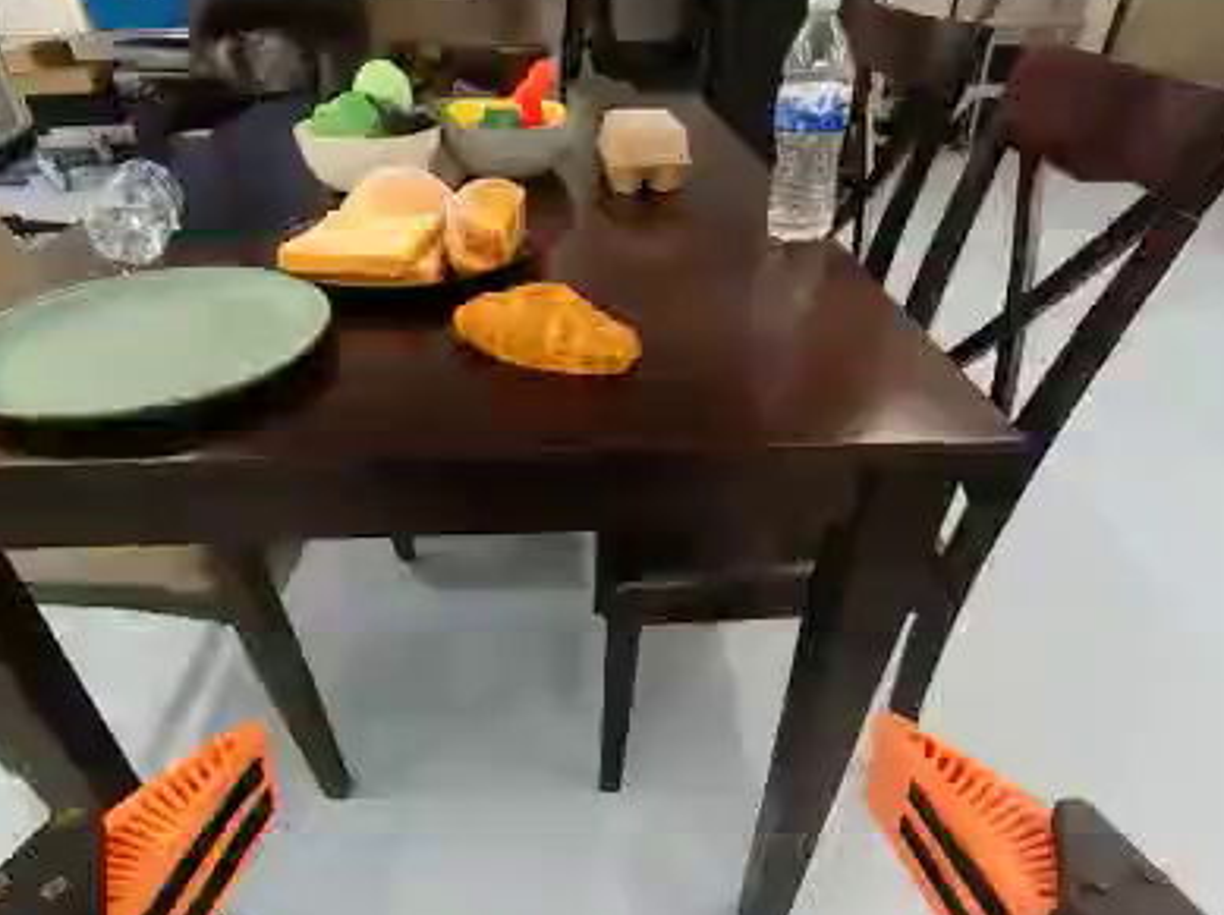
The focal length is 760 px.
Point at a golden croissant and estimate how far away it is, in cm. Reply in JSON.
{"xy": [549, 331], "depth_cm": 50.3}
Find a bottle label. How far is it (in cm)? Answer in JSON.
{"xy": [807, 108], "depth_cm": 65.9}
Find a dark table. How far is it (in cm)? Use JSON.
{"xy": [769, 369], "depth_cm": 52.3}
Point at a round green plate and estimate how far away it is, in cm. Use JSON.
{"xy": [140, 344], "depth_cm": 55.1}
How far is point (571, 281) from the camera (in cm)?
65.3
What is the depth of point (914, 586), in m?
0.544
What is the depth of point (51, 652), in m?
0.593
